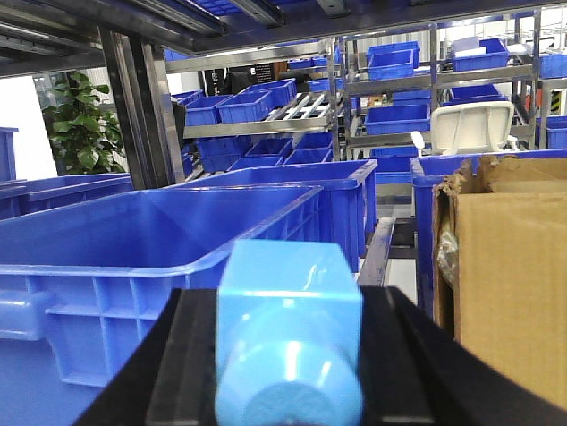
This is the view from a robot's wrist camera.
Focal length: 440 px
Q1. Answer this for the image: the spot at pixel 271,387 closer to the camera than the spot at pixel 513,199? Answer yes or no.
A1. yes

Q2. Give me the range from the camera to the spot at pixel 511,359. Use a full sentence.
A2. Seen from the camera, the spot at pixel 511,359 lies at a depth of 12.9 inches.

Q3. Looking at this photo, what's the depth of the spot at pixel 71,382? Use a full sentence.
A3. The spot at pixel 71,382 lies at roughly 11.9 inches from the camera.

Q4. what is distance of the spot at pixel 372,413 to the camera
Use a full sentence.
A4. From the lens, the spot at pixel 372,413 is about 3.0 inches away.

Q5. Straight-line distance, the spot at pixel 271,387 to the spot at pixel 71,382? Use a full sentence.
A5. The estimated distance from the spot at pixel 71,382 to the spot at pixel 271,387 is 10.9 inches.

